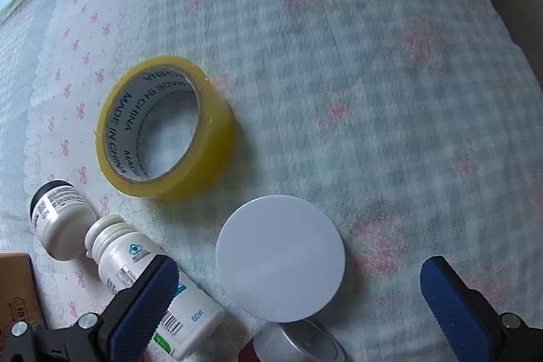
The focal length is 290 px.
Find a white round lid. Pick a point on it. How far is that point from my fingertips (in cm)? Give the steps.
Where the fingertips would meet: pixel (300, 256), depth ≈ 12.9 cm
White round lid: pixel (280, 251), depth ≈ 15.8 cm
Ahead = object depth − fingertip depth = 15.8 − 12.9 = 2.9 cm
Right of the fingertips ≈ -1.1 cm
Down from the fingertips ≈ 0.5 cm
Total distance = √(ahead² + right² + down²) = √(2.9² + (-1.1)² + 0.5²) = 3.1 cm
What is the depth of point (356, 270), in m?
0.18
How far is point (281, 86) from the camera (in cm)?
20.0
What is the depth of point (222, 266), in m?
0.16
